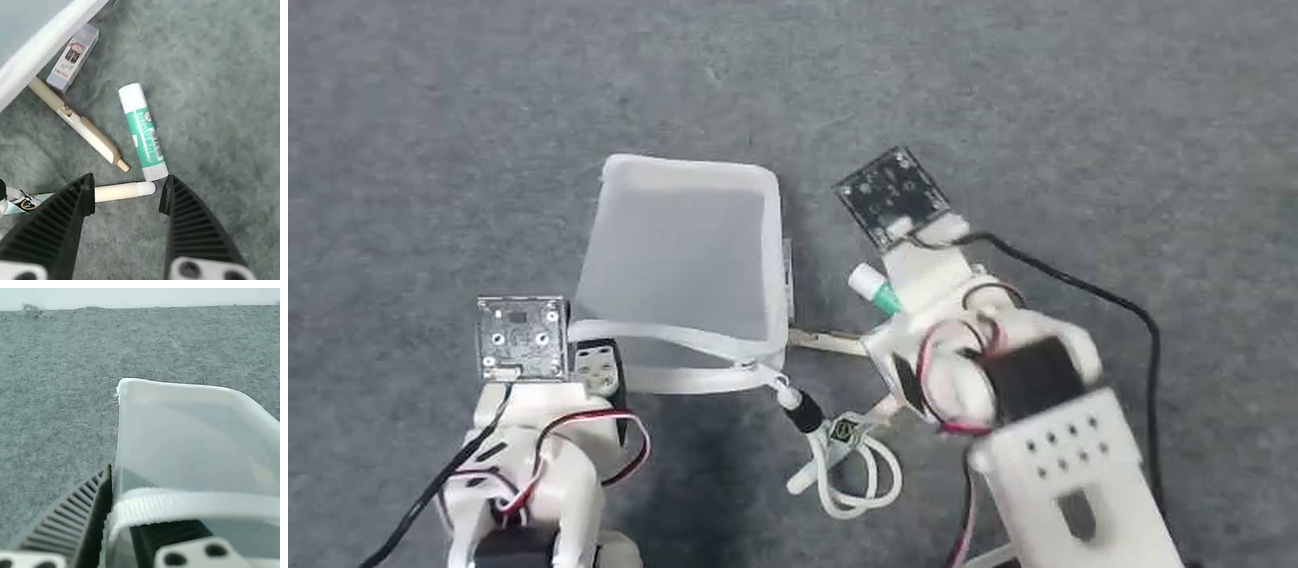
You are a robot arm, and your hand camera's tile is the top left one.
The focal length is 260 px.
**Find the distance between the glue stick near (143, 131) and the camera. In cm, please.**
roughly 21.6 centimeters

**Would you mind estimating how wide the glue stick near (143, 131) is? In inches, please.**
roughly 0.8 inches

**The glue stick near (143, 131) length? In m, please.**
roughly 0.082 meters

